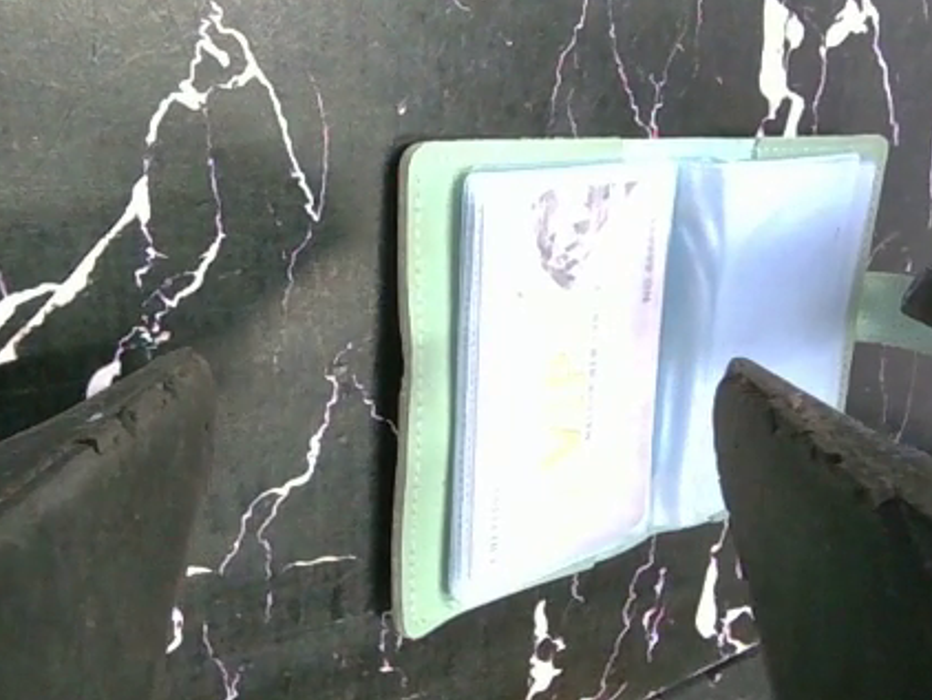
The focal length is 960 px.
### In the real world, how long is the white VIP credit card? Tell me briefly.
I'd put the white VIP credit card at 0.092m.

### depth from camera for the white VIP credit card
Tell me briefly.
It's 0.200m away.

